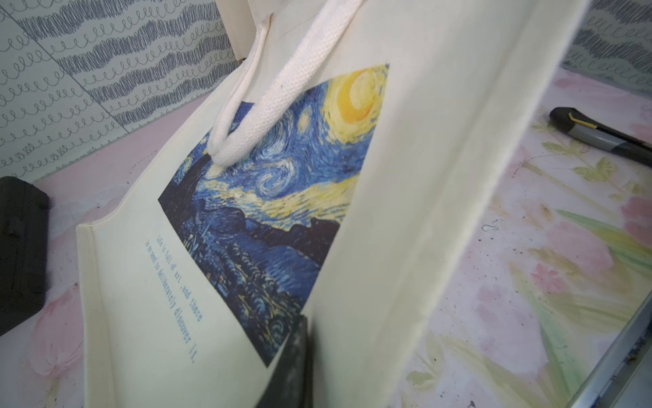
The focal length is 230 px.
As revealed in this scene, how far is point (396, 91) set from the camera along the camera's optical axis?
0.101 meters

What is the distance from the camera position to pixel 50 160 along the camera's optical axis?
473 millimetres

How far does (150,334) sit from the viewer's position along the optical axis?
0.140 meters

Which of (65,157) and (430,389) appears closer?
(430,389)

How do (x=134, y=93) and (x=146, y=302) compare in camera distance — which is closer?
(x=146, y=302)

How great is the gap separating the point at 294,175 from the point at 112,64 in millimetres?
540

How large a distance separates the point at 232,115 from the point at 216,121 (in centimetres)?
1.4

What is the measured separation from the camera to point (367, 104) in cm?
11.2

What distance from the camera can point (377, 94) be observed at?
10.9 centimetres

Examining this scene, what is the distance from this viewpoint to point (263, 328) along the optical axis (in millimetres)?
108

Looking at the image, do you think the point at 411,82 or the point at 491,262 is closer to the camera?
the point at 411,82

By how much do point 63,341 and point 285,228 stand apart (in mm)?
379

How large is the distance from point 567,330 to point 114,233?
0.457 m

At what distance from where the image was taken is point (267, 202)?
140 millimetres

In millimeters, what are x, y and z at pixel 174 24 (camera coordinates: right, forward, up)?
(-292, 453, 321)

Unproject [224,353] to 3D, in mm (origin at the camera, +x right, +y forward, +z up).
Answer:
(-48, 112, -71)

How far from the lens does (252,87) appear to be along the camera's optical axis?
0.205 meters

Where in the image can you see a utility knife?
[600, 136]
